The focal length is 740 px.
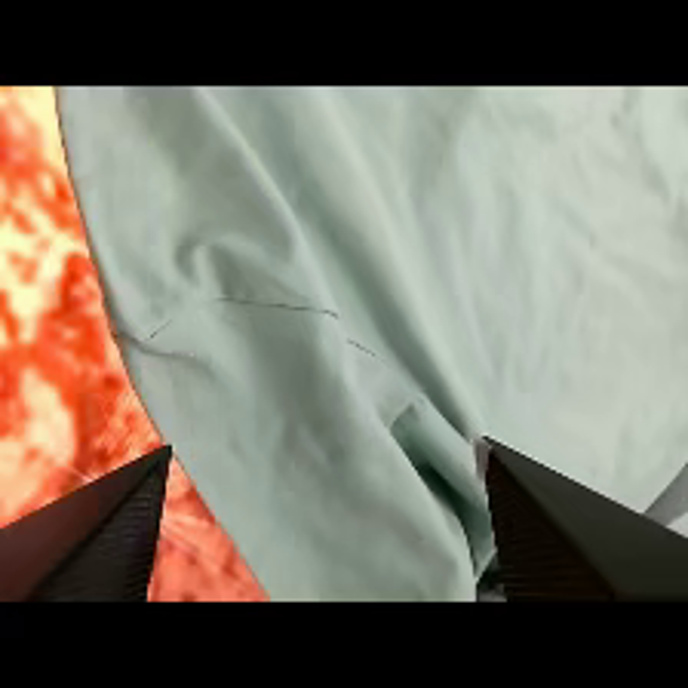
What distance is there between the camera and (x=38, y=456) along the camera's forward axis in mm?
231

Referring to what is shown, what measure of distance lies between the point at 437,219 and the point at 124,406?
167 millimetres

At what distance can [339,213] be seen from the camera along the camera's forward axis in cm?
28.9

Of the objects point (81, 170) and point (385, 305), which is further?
point (385, 305)

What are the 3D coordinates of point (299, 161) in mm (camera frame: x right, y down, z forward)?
(-8, -73, 274)

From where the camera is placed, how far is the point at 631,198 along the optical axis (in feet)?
1.467

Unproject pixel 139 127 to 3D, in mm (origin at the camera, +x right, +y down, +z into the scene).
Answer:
(-57, -73, 234)

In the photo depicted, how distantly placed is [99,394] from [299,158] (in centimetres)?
11.2

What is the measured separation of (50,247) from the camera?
0.223m

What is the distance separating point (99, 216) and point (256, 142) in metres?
0.064

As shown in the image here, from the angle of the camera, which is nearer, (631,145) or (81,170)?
(81,170)

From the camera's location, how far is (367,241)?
299 mm

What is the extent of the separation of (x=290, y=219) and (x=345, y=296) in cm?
4.6

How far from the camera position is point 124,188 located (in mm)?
234

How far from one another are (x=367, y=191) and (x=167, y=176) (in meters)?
0.087

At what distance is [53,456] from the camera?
0.768ft

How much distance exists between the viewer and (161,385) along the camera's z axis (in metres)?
0.254

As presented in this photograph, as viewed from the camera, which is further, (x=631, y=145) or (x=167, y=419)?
(x=631, y=145)

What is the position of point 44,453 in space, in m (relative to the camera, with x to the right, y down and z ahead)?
(-0.087, 0.031, 0.232)

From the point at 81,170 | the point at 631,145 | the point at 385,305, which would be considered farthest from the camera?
the point at 631,145

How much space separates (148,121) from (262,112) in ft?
0.146

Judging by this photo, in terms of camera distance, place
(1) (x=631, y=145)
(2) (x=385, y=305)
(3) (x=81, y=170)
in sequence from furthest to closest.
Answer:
(1) (x=631, y=145) > (2) (x=385, y=305) > (3) (x=81, y=170)

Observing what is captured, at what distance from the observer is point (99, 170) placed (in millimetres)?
227
